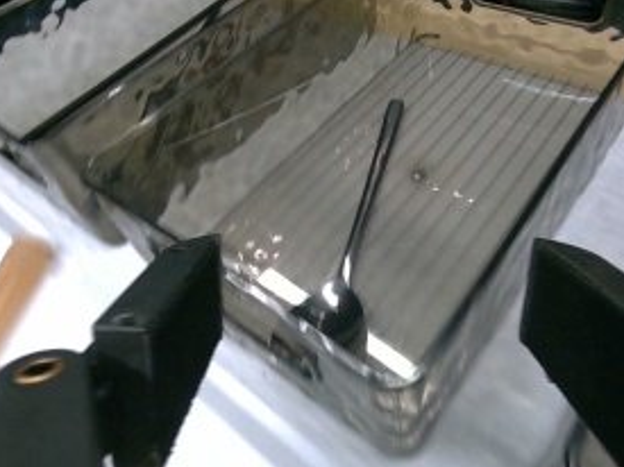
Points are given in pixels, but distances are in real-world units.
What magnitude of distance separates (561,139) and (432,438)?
177 mm

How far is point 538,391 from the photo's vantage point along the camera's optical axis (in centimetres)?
18.8

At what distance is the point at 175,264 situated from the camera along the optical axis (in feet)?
0.285

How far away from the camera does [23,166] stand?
26.4 centimetres

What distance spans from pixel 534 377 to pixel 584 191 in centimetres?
10.4

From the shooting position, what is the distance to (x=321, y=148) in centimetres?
29.3

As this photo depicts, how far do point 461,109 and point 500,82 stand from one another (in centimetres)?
3.6

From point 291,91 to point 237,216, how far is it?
0.075 m

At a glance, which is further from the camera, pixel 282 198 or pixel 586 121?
pixel 282 198

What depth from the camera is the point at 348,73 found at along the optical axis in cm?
30.6

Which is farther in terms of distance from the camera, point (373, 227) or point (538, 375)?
point (373, 227)

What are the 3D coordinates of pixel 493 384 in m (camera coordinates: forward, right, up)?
(0.193, 0.072, -0.060)

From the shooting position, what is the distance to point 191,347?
0.272 feet

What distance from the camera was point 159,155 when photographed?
0.728ft

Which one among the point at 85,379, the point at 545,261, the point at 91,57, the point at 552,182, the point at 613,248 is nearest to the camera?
the point at 85,379

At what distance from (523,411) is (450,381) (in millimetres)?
38

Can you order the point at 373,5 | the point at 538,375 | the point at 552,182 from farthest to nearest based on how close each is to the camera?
the point at 373,5 → the point at 538,375 → the point at 552,182

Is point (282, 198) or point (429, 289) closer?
point (429, 289)

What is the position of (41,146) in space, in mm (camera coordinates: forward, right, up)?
(215, -117, 38)

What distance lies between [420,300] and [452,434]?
58 mm

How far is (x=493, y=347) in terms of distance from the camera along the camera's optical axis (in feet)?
0.662

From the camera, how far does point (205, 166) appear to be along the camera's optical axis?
247 mm

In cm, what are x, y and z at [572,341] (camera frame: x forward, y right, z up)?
(8.2, 4.4, -1.8)
